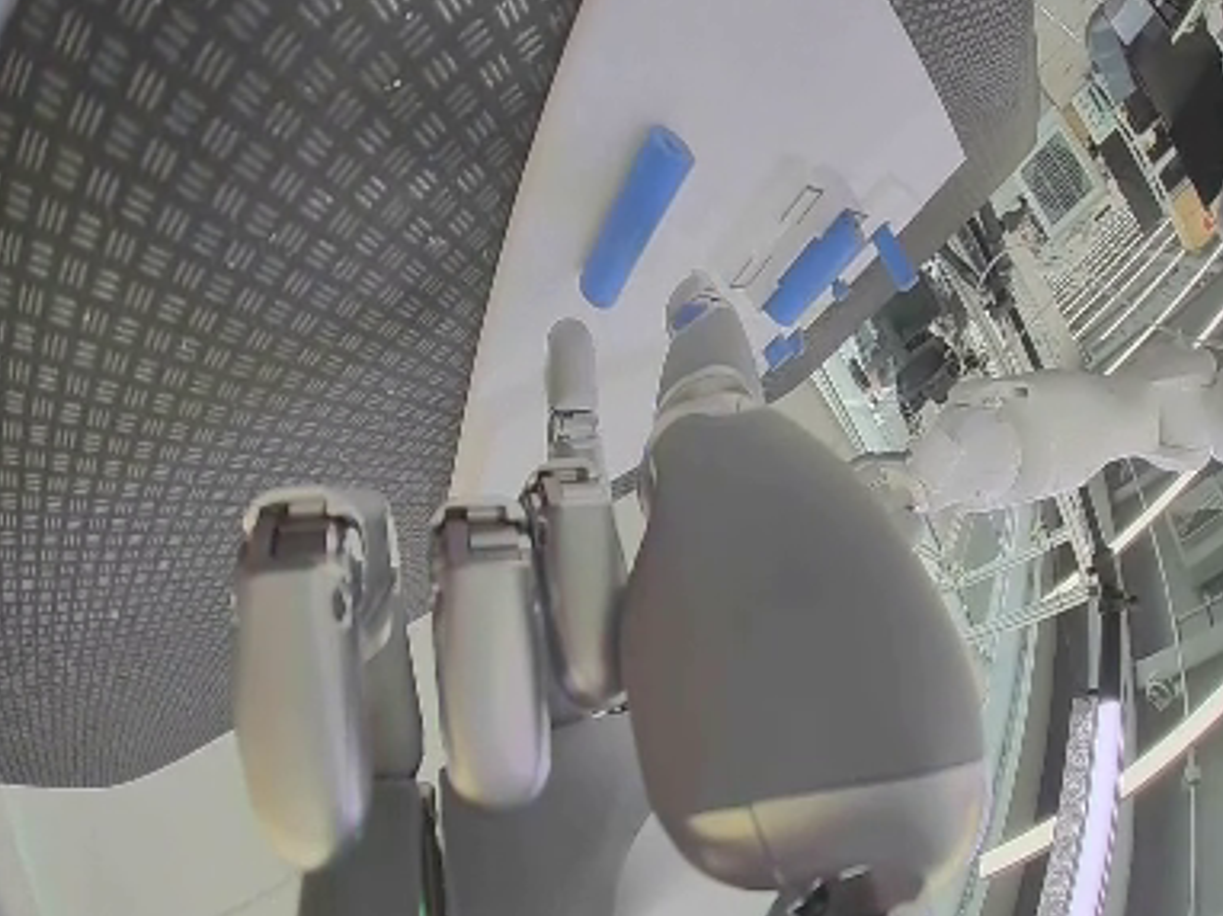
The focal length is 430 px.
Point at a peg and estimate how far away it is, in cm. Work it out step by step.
Location: (635, 219)
Endpoints: (592, 301), (675, 135)
Size in the image = sqrt((675 - 592)**2 + (301 - 135)**2) = 186 px
Actual size ~ 4.9 cm
Distance = focal length * actual size / size in the image = 430 * 4.9 / 186 = 11.3 cm
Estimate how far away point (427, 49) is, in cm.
6.2
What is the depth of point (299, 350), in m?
0.093
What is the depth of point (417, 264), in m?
0.102
